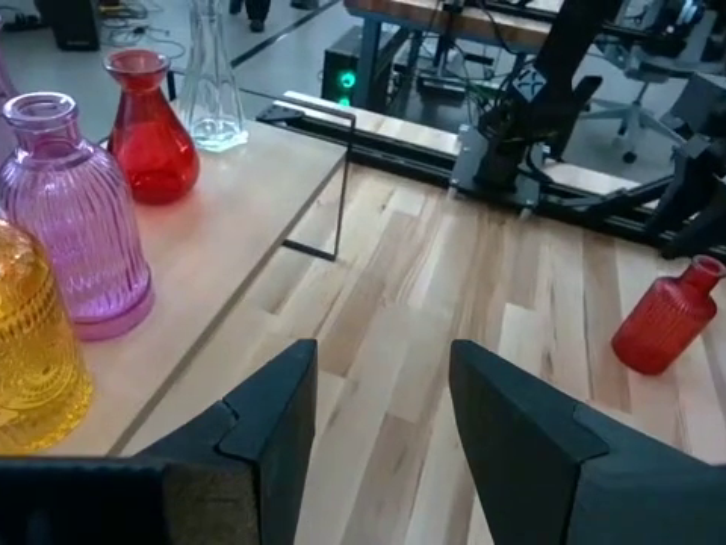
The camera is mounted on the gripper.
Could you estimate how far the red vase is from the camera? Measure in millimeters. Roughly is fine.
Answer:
467 millimetres
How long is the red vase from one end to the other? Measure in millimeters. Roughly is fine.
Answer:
131 millimetres
